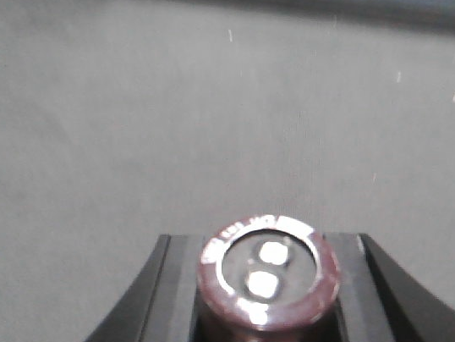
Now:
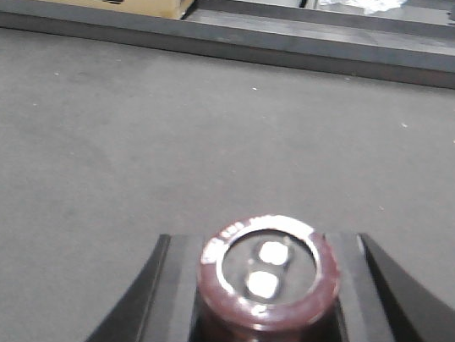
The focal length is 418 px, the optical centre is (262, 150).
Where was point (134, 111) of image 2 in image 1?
[91, 66]
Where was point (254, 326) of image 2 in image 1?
moved
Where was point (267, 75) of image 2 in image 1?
[245, 19]
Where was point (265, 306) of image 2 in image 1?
moved
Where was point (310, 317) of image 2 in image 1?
moved
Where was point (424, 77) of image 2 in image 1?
[421, 19]
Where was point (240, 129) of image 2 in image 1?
[215, 87]
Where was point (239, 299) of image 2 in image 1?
moved
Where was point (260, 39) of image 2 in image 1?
out of view
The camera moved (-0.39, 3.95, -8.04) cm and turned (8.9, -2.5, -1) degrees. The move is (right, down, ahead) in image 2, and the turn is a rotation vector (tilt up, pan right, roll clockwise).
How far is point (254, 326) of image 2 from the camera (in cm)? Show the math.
Match in image 1: it moved, so can't triangulate
Depth: about 8.3 cm
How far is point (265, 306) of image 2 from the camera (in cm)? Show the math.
Match in image 1: it moved, so can't triangulate
Depth: about 8.6 cm
